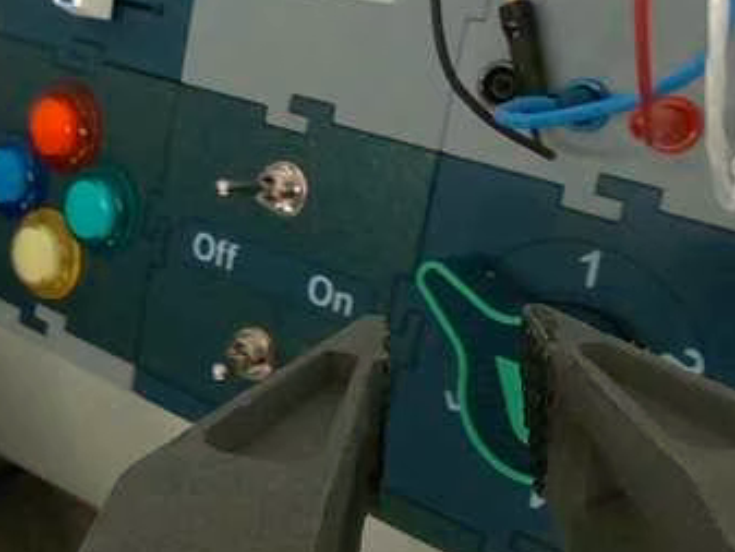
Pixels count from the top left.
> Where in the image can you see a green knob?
(465, 380)
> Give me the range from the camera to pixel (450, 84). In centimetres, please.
About 24.4 cm.
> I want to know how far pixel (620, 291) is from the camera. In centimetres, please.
About 23.1 cm.
